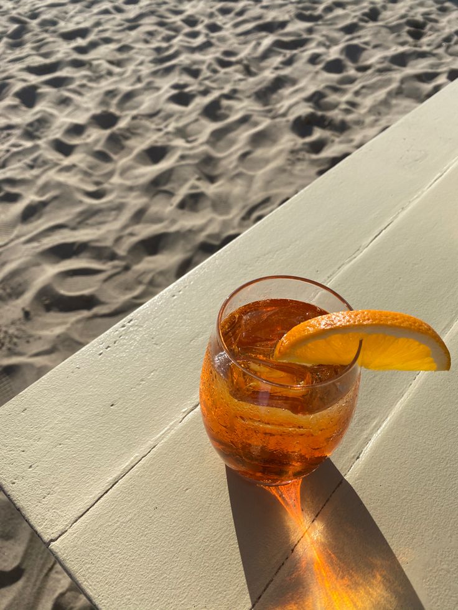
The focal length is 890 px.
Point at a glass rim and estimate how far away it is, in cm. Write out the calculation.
Position in the image: (257, 376)
Edge pixels: (223, 301), (352, 367)
Size in pixels = sqrt((352 - 223)**2 + (367 - 301)**2) = 145 px
True size ~ 7.4 cm
Distance = focal length * true size / size in pixels = 890 * 7.4 / 145 = 45.4 cm
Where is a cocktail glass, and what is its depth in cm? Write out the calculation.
Position in the image: (273, 391)
Edge pixels: (269, 277), (277, 484)
Size in pixels = sqrt((277 - 269)**2 + (484 - 277)**2) = 207 px
True size ~ 10.9 cm
Distance = focal length * true size / size in pixels = 890 * 10.9 / 207 = 46.9 cm
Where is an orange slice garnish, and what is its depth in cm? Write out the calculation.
Position in the image: (374, 338)
Edge pixels: (281, 338), (445, 346)
Size in pixels = sqrt((445 - 281)**2 + (346 - 338)**2) = 164 px
True size ~ 8.0 cm
Distance = focal length * true size / size in pixels = 890 * 8.0 / 164 = 43.4 cm
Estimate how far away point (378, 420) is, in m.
0.54
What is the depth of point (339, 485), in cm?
50.5
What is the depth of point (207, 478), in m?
0.51
